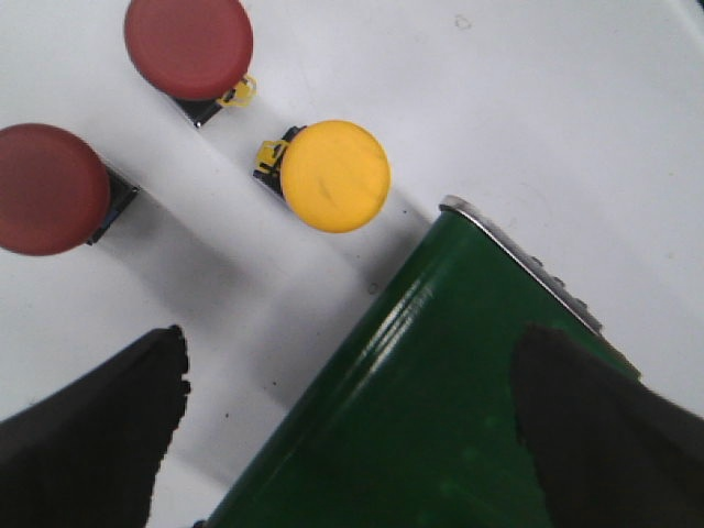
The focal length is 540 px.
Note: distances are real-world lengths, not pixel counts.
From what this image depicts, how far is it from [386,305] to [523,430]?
0.319 feet

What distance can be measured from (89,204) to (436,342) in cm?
12.8

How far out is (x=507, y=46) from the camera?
28.0 centimetres

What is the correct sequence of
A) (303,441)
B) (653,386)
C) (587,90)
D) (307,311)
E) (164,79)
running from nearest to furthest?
(164,79)
(303,441)
(307,311)
(587,90)
(653,386)

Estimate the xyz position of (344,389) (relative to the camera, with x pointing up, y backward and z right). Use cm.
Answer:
(-5.5, -19.8, -0.3)

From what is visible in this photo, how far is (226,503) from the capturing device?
0.640 feet

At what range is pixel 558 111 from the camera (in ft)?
0.954

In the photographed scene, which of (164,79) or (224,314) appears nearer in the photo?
(164,79)

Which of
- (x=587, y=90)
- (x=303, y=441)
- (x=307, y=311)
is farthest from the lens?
(x=587, y=90)

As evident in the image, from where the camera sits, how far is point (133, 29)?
0.164 m

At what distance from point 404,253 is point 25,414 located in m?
0.210

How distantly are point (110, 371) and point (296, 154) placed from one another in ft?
0.349

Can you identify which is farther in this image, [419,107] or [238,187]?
[419,107]

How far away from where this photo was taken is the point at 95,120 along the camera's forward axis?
230 millimetres

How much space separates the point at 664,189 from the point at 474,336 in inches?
7.18

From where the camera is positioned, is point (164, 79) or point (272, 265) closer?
point (164, 79)

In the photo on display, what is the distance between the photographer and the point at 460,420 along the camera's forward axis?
210 mm

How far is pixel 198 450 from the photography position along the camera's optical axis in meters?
0.252

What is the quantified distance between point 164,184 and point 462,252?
0.133m

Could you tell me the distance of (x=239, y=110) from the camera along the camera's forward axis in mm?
245

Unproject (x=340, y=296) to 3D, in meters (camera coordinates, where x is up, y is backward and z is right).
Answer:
(-0.028, -0.265, -0.006)

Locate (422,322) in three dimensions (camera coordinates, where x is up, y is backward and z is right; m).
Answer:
(-0.031, -0.203, 0.026)

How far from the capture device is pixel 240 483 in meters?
0.196
